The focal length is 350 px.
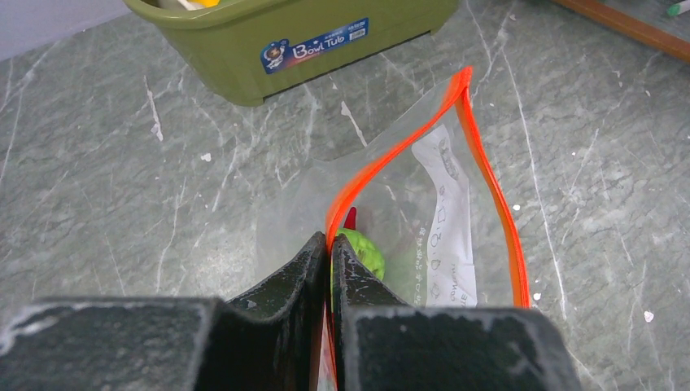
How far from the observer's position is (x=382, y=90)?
441 mm

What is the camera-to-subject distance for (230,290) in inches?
14.75

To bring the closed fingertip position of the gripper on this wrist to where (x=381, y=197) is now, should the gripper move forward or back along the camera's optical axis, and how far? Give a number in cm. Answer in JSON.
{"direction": "forward", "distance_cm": 24.9}

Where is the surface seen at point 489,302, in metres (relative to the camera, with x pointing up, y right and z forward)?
(-0.107, 0.148, 0.357)

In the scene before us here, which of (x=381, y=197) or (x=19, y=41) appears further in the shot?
(x=19, y=41)

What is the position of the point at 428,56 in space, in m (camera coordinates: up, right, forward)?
(0.183, 0.109, 0.454)

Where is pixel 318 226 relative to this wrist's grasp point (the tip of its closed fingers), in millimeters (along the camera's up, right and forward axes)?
(-14, -22, 243)

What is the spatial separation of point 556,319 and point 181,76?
0.526 metres

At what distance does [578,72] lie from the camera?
1.429 feet

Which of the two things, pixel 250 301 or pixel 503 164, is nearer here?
pixel 250 301

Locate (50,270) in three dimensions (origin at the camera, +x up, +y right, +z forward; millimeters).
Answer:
(-81, -331, 391)

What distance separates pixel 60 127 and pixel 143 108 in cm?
11.0

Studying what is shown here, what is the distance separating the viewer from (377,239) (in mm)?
384

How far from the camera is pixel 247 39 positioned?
32.1 centimetres

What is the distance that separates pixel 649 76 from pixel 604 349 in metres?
0.334

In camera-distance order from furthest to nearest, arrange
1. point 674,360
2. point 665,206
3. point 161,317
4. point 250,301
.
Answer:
point 665,206 > point 674,360 > point 250,301 > point 161,317

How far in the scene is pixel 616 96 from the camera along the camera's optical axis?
1.387 feet

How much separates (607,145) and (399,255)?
276mm

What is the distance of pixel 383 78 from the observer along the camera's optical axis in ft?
1.466

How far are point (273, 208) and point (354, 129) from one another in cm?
13.4

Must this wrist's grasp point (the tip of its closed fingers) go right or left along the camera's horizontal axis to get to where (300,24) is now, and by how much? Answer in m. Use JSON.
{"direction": "left", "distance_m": 0.035}

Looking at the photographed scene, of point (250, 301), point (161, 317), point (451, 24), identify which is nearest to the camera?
point (161, 317)

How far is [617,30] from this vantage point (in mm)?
440

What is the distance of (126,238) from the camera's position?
15.68 inches

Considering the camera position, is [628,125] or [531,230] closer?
[531,230]

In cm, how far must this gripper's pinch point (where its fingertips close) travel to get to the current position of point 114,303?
11.6

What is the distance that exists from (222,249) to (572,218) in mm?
385
